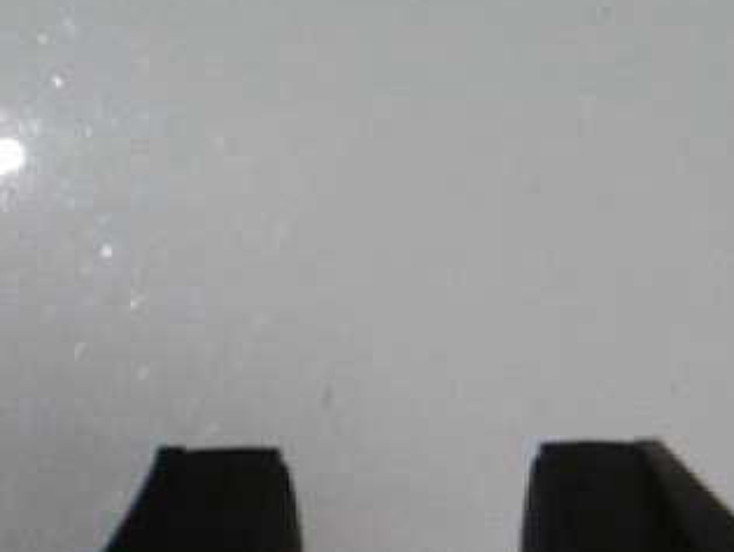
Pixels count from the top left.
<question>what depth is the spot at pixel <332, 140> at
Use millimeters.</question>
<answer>391 millimetres</answer>
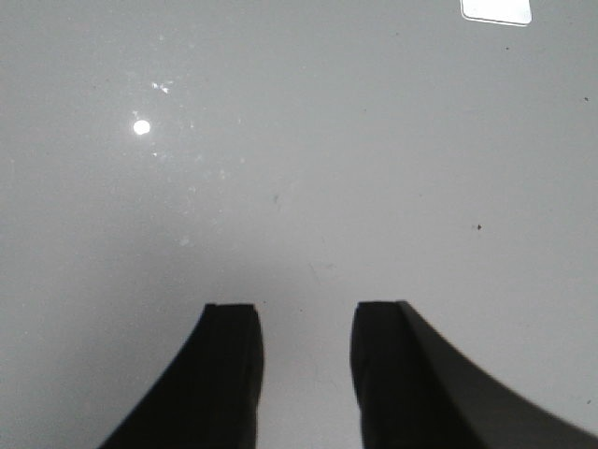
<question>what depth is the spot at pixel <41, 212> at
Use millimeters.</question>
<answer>313 millimetres</answer>
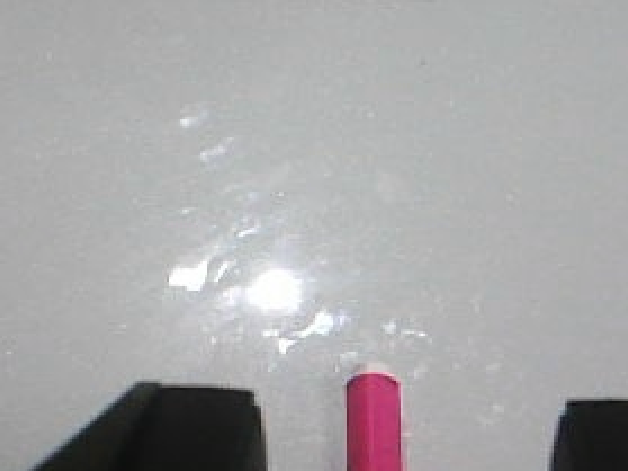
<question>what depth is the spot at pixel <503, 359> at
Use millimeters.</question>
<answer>332 millimetres</answer>
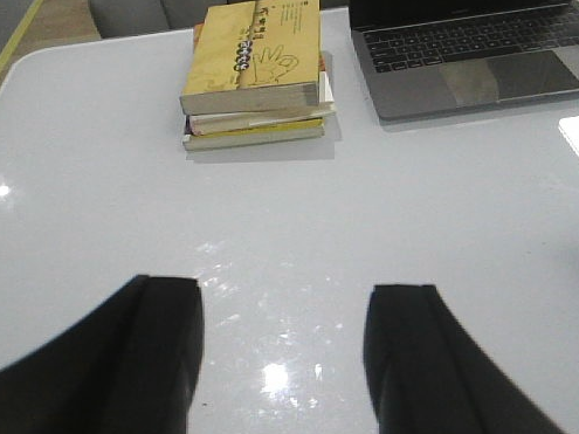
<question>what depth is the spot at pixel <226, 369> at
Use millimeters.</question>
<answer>427 millimetres</answer>
